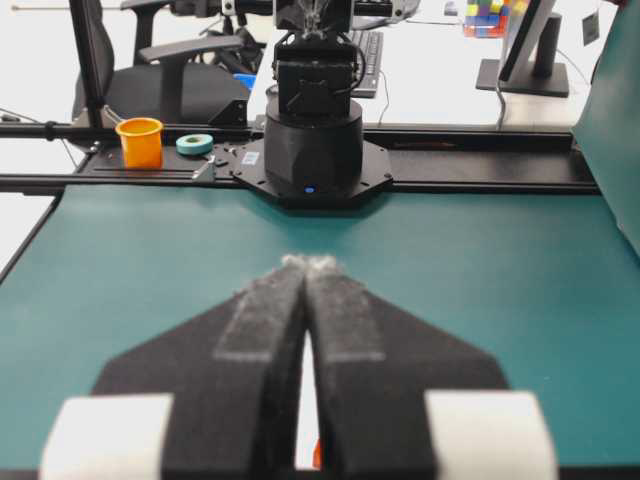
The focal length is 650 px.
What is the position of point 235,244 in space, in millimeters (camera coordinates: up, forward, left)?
(5, 718, 89)

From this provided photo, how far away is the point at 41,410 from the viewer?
495 millimetres

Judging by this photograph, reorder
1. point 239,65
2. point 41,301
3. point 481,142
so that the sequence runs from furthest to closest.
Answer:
1. point 239,65
2. point 481,142
3. point 41,301

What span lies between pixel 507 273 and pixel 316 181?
9.68 inches

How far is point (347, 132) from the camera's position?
0.76 meters

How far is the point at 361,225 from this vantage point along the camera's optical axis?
0.76m

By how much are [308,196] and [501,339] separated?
29.5 centimetres

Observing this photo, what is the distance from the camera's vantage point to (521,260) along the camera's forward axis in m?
0.71

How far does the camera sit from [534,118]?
1105 mm

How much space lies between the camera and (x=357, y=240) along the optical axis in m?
0.73

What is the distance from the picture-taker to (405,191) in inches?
33.48

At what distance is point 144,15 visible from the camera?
190.3cm

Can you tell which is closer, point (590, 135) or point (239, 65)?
point (590, 135)

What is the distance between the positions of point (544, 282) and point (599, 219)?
0.18 m

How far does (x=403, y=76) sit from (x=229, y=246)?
72.8cm

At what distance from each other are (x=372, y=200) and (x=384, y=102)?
1.275 ft

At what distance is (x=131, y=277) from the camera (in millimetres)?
655

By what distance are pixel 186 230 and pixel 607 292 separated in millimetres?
456

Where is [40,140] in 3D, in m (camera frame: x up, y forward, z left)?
(0.162, 0.963, 0.409)

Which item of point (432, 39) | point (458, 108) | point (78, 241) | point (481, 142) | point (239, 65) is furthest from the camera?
point (239, 65)

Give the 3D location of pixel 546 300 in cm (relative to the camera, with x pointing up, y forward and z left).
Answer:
(-5.1, 64.3, -22.8)

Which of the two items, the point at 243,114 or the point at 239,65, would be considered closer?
the point at 243,114
